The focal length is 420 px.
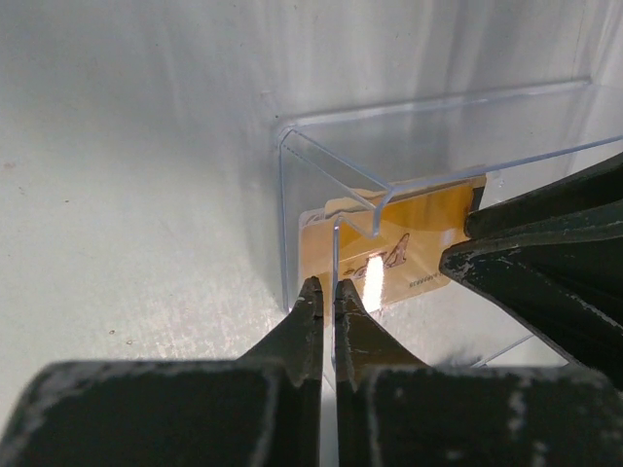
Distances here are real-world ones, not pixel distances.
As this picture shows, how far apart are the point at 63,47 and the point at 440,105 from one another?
13.6 centimetres

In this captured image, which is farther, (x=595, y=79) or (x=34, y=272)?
(x=595, y=79)

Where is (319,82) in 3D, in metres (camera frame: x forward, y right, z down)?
(0.146, 0.003, -0.053)

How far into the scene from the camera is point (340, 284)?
134 millimetres

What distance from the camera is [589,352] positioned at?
5.58 inches

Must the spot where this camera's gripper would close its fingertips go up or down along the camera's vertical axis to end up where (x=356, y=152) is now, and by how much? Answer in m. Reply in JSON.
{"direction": "up", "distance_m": 0.052}

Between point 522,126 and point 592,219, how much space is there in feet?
0.328

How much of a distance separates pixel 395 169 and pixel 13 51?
13.4 centimetres

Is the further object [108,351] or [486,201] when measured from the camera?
[486,201]

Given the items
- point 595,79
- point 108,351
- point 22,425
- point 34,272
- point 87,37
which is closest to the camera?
point 22,425

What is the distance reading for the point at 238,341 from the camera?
18.3 cm

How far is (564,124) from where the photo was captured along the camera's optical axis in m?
0.224

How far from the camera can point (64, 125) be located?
11.7cm

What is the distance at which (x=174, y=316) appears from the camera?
16.2 centimetres

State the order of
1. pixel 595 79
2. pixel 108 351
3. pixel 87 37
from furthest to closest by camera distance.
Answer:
pixel 595 79 → pixel 108 351 → pixel 87 37

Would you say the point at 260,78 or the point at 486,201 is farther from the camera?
the point at 486,201

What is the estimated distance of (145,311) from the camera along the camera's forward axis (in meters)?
0.155

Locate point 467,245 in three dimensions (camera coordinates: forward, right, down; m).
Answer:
(0.163, 0.062, 0.005)

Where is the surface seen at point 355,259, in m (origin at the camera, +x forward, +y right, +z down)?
(0.167, 0.018, 0.010)

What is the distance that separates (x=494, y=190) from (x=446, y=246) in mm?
57

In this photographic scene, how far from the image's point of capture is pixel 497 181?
0.219 metres

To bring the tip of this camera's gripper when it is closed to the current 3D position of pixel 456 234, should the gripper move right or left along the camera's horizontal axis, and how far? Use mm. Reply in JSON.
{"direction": "right", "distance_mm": 59}

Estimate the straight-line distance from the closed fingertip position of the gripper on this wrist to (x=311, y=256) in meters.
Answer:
0.019

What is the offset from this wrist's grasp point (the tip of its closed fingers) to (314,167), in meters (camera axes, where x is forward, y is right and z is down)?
(0.012, -0.006, -0.044)

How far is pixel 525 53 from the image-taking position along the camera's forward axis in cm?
18.6

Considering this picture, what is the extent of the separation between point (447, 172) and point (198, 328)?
0.132 meters

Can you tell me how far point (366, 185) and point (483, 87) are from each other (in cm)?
7.1
